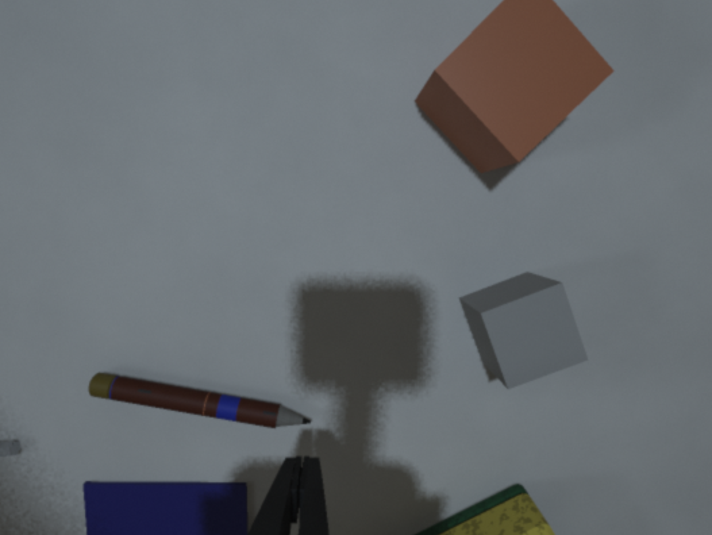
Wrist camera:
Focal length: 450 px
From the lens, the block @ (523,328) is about 16.3 centimetres away.
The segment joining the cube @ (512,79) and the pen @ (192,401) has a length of 16.7 centimetres.
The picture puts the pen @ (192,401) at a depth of 18.3 centimetres.
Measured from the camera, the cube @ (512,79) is 14.4 centimetres away.
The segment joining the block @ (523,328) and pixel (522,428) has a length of 6.2 centimetres.
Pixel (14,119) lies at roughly 17.7 centimetres from the camera.
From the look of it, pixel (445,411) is 19.7 centimetres from the camera.
